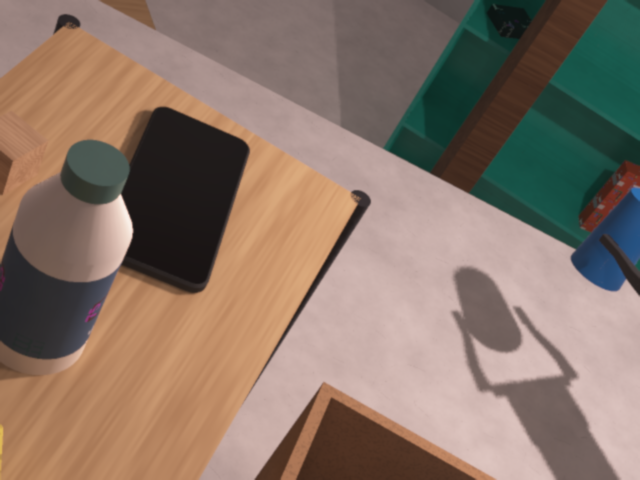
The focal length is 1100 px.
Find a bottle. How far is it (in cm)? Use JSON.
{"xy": [63, 259], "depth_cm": 52.6}
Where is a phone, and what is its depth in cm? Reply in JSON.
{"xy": [181, 197], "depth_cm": 71.3}
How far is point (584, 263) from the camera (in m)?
1.233
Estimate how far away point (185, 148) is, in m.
0.746
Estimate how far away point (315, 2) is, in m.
3.054
